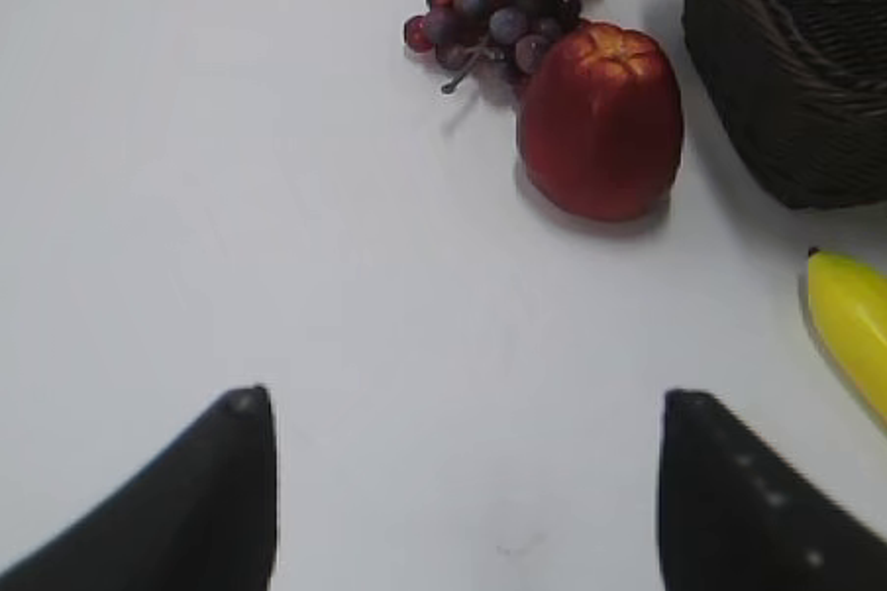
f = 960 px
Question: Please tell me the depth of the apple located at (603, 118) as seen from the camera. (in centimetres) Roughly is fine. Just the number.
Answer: 40

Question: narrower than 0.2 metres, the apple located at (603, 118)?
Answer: Yes

